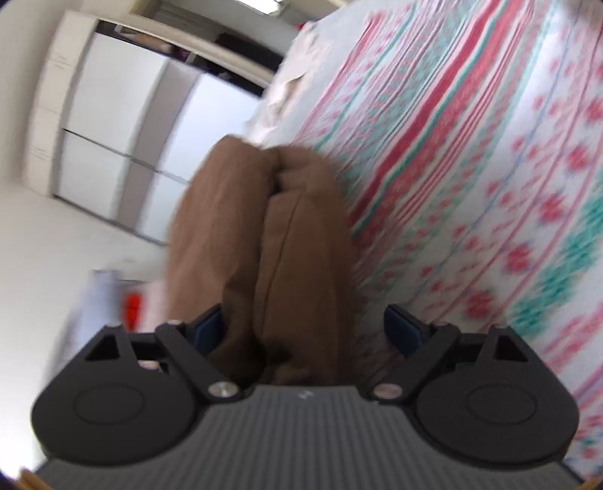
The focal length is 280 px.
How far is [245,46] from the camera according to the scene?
8.456 feet

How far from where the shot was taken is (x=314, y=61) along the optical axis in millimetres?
590

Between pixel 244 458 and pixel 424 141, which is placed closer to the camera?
pixel 244 458

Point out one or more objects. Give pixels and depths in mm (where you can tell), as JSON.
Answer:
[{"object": "white cloth", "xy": [298, 83], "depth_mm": 611}, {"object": "brown garment", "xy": [279, 241]}]

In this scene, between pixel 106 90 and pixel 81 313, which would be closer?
pixel 81 313

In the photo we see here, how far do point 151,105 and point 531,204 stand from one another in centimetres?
218.6

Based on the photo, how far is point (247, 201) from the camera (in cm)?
12.8

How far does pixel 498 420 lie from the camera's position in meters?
0.041

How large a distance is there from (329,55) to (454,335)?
609 millimetres

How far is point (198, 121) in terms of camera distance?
1771mm

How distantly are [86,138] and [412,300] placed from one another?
251.4 centimetres

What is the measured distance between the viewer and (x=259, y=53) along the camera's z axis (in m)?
2.649

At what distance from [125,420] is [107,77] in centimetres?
233.3

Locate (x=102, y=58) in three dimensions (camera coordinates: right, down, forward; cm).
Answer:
(-149.1, -136.6, 128.1)

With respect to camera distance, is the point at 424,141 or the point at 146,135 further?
the point at 146,135

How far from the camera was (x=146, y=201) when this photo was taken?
208.6cm

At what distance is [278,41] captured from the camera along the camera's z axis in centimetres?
267.3

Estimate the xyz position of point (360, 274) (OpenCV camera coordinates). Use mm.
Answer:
(37, 20, 187)
